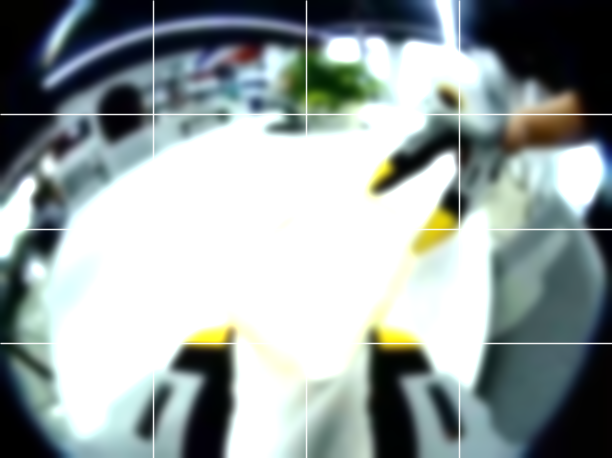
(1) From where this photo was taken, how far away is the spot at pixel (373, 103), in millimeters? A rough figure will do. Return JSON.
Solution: {"value_mm": 1789}
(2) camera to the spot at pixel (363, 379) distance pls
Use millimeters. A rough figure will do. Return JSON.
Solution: {"value_mm": 136}
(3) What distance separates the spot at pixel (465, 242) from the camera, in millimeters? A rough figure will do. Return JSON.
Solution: {"value_mm": 245}
